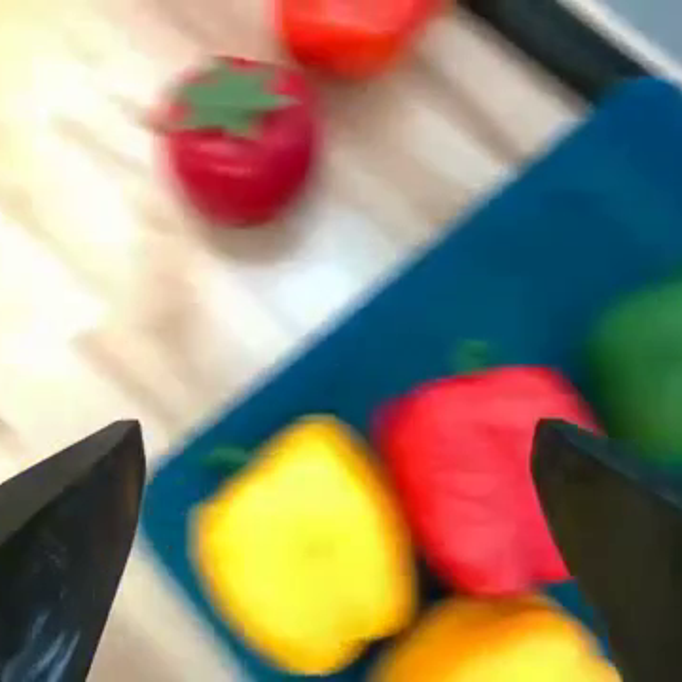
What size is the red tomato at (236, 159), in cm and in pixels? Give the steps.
Actual size ≈ 6.3 cm
Edge pixels: (226, 221), (253, 60)
Apparent size = sqrt((253 - 226)^2 + (221 - 60)^2) = 163 px
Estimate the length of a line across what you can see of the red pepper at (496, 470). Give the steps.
Actual size ≈ 7.3 cm
Edge pixels: (466, 374), (533, 586)
Apparent size = sqrt((533 - 466)^2 + (586 - 374)^2) = 222 px
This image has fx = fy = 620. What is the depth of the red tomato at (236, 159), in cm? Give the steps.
Depth = focal length * actual size / apparent size = 620 * 6.3 / 163 = 24.0 cm
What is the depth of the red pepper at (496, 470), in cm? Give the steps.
Depth = focal length * actual size / apparent size = 620 * 7.3 / 222 = 20.4 cm
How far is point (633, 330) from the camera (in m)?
0.22
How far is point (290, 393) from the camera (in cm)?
27.1
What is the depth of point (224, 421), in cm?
27.1
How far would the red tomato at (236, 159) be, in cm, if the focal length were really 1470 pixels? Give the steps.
Depth = focal length * actual size / apparent size = 1470 * 6.3 / 163 = 56.8 cm
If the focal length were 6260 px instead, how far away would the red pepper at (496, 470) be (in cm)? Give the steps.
Depth = focal length * actual size / apparent size = 6260 * 7.3 / 222 = 205.8 cm
